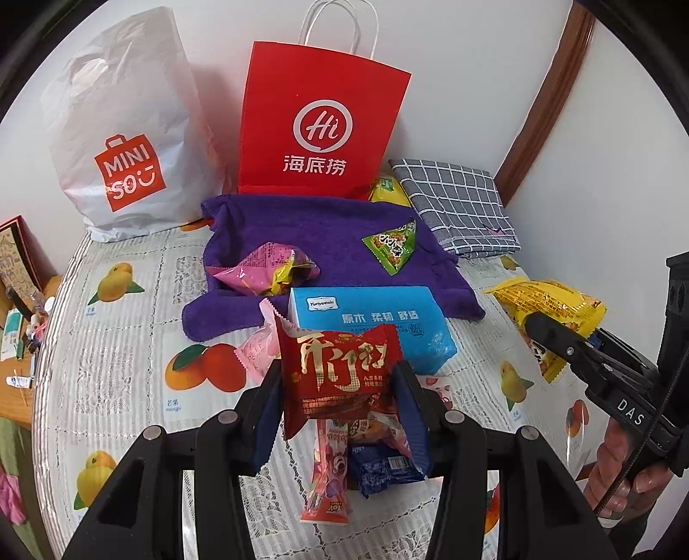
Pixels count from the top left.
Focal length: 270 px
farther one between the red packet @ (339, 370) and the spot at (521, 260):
The spot at (521, 260).
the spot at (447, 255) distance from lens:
0.390 m.
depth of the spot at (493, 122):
0.467 m.
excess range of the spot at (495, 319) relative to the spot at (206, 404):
0.173 m.
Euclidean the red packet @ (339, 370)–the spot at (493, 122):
0.707 m.
